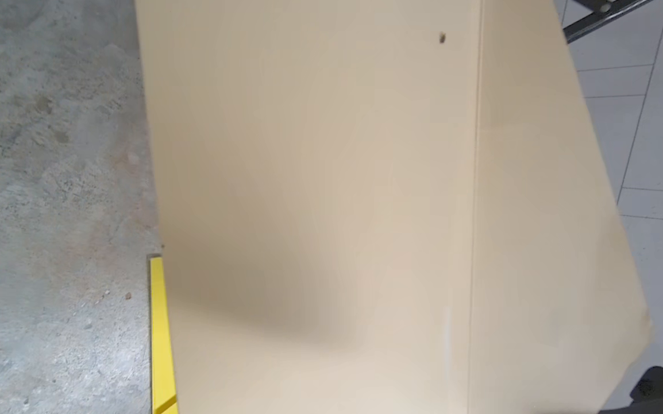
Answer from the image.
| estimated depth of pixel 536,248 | 5.7 inches |
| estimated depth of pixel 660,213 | 24.3 inches |
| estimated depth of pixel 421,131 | 4.9 inches |
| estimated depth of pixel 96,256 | 7.1 inches |
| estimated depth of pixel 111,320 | 7.4 inches |
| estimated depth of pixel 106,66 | 7.0 inches |
